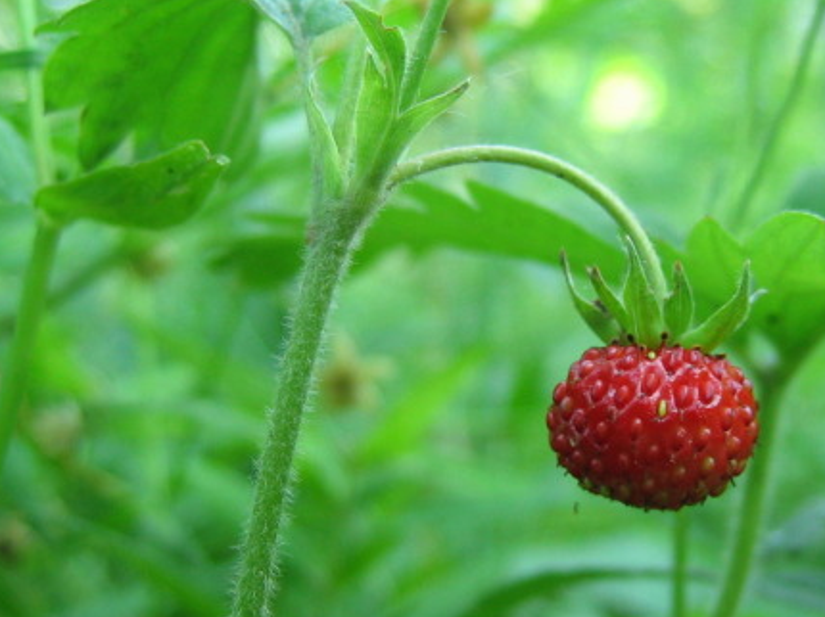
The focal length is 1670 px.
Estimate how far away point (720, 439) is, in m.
0.100
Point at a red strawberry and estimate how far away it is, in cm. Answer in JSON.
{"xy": [653, 424], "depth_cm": 9.8}
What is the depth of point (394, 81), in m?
0.092
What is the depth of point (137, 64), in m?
0.108
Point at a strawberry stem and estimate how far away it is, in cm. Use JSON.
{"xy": [557, 171], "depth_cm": 9.5}
